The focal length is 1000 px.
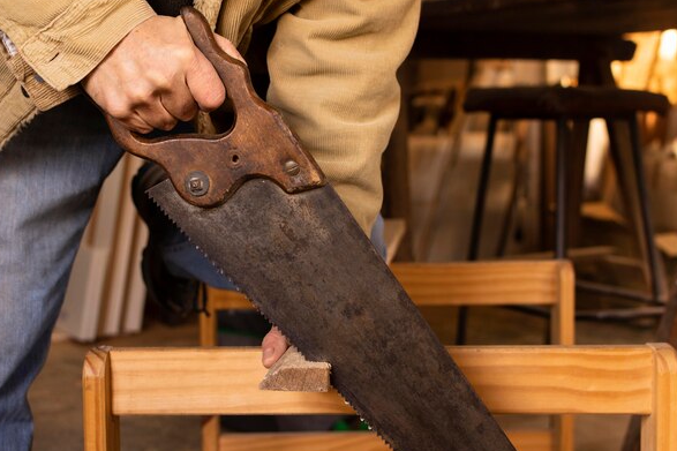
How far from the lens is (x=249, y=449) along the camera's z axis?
179cm

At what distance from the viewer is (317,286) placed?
107 centimetres

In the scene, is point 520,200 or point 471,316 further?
point 520,200

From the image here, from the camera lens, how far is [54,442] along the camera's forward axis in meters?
2.36

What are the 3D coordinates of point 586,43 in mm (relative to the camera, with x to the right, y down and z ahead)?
(818, -601, 3293)

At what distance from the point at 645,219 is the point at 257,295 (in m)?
2.18

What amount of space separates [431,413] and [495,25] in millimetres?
1934

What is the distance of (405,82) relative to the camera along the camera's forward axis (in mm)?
3188

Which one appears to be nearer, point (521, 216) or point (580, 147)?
point (580, 147)

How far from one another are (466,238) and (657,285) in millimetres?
1114

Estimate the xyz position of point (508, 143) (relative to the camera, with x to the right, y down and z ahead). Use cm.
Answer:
(88, -43, 520)

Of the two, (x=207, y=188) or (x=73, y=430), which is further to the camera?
(x=73, y=430)

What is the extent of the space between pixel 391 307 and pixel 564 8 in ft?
4.86

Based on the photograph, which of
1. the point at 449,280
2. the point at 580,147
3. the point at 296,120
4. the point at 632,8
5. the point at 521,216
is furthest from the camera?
the point at 521,216

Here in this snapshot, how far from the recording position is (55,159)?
1362 mm

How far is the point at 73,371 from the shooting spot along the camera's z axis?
2.90 metres

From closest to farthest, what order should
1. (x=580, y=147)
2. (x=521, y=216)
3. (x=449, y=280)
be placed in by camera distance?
(x=449, y=280) → (x=580, y=147) → (x=521, y=216)

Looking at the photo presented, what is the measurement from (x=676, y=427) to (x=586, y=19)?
1.68 meters

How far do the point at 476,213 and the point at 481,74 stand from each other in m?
4.13

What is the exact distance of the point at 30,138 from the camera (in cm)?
134

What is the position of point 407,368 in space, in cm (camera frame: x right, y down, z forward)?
(7, 15, 107)

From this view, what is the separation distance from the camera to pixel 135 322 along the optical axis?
10.9 feet

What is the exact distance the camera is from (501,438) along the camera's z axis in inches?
42.7
